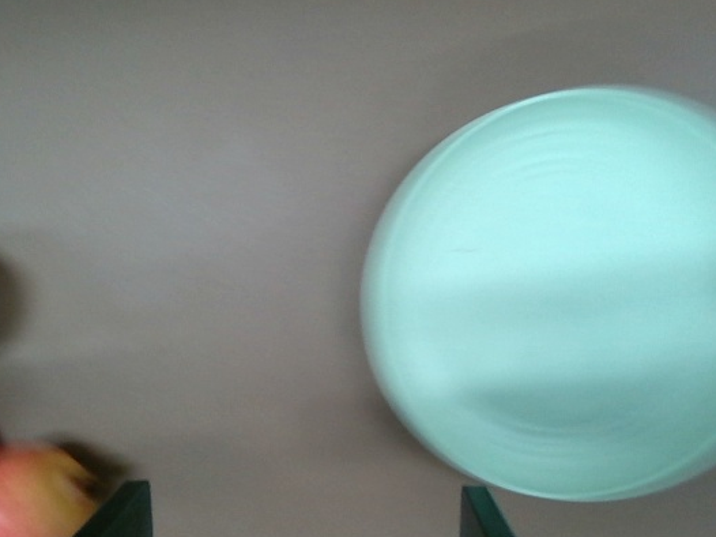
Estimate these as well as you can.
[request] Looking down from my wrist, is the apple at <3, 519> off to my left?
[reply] Yes
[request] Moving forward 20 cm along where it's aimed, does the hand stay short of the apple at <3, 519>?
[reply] No
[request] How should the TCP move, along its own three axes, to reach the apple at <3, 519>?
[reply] 18.8 cm left, 8.3 cm down and 13.4 cm forward
